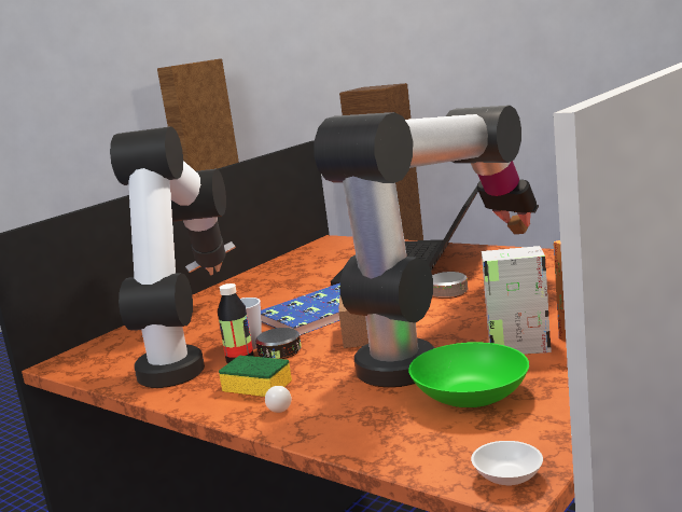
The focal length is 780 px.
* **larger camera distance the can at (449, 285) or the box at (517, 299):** the can
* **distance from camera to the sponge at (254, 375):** 1.3 meters
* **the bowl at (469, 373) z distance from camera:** 1.3 meters
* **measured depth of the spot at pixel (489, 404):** 1.2 meters
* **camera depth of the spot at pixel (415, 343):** 1.3 meters
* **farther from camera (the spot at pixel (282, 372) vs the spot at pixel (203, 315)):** the spot at pixel (203, 315)
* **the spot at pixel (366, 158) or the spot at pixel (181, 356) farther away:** the spot at pixel (181, 356)
